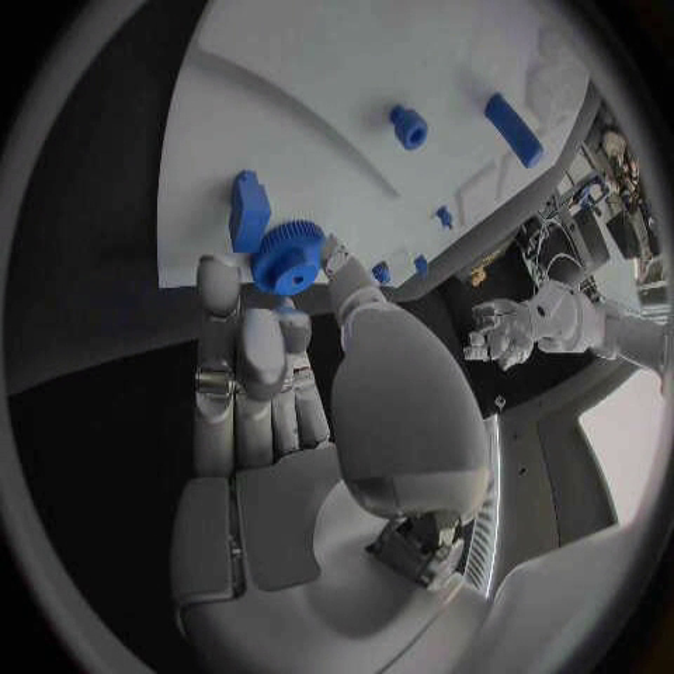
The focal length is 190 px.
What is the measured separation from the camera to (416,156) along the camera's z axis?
0.316 ft

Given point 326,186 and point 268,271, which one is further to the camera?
point 268,271

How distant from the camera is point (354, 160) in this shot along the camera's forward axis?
90mm

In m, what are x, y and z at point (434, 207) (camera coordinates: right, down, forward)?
(0.108, -0.110, 0.165)

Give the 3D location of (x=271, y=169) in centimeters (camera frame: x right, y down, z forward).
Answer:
(-3.0, -6.6, 7.6)

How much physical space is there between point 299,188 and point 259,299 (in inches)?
4.44

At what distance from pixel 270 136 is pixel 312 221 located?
6.1 cm

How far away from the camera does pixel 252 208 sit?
0.064 meters

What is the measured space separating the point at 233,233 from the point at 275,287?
0.177 feet

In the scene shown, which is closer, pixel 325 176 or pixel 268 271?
pixel 325 176

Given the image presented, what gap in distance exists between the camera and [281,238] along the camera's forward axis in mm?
109

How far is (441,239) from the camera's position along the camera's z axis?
250 mm

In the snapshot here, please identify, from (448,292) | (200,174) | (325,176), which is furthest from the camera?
(448,292)

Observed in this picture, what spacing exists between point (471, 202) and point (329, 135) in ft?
0.644

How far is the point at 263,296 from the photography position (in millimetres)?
185

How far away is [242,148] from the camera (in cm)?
6.1

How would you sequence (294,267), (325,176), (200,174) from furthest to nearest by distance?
(294,267) > (325,176) > (200,174)

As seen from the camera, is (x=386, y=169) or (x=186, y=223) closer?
(x=186, y=223)

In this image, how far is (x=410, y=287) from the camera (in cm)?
48.1

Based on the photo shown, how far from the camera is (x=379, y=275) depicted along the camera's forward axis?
233mm

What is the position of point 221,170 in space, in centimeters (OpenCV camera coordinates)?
(-5.0, -6.1, 6.4)

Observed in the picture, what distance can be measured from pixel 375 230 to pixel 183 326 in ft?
0.660

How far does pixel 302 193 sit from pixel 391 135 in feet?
0.187
